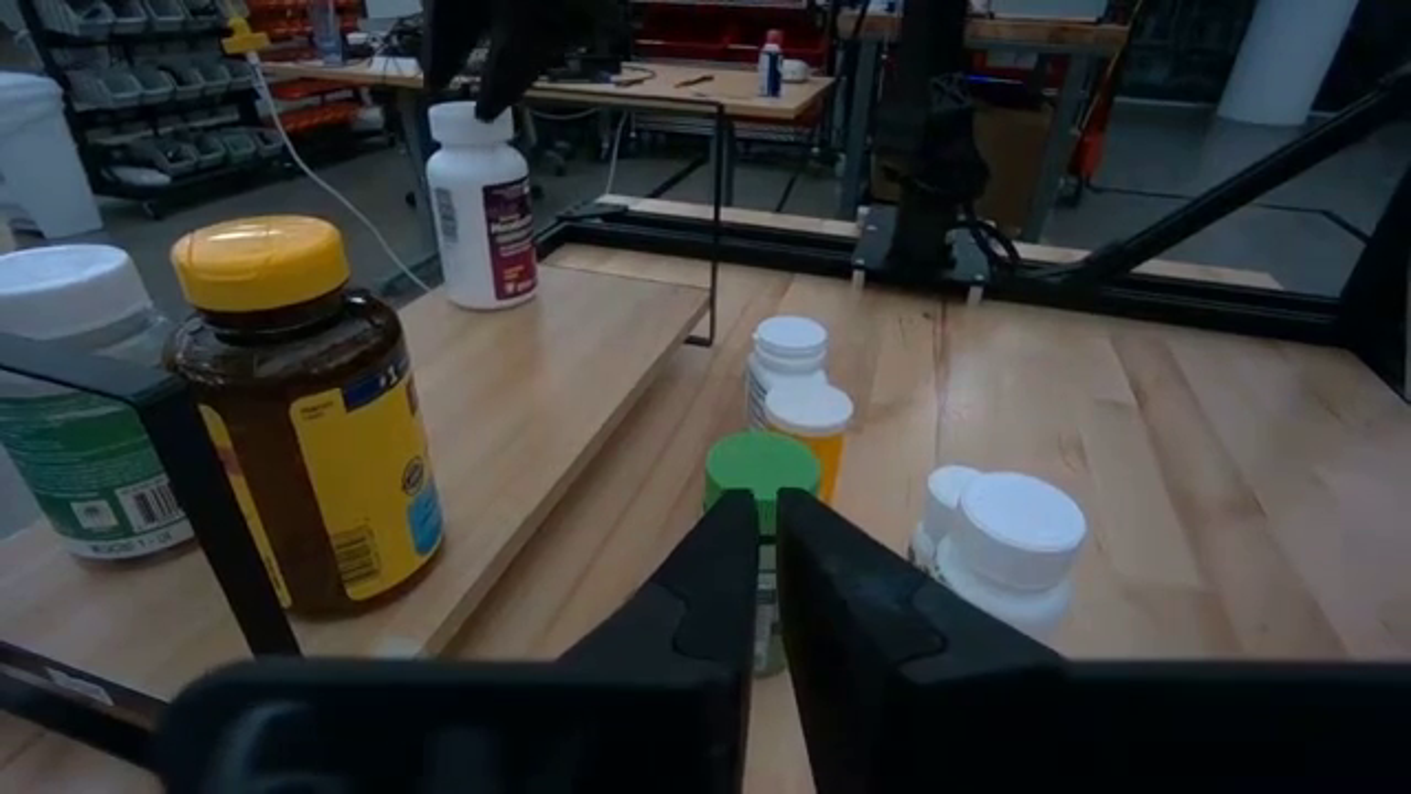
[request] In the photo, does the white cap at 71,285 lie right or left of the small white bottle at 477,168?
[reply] left
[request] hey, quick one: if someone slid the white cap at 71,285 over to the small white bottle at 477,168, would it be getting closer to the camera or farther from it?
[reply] farther
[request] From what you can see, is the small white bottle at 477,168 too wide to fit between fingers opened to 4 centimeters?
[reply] yes
